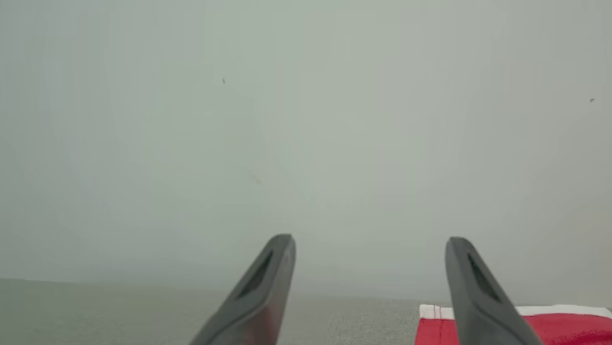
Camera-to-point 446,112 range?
22.8 in
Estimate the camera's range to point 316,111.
25.5 in
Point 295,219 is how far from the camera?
27.6 in
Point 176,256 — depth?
31.6 in
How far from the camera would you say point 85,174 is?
32.5 in
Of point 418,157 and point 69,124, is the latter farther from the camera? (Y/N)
Y
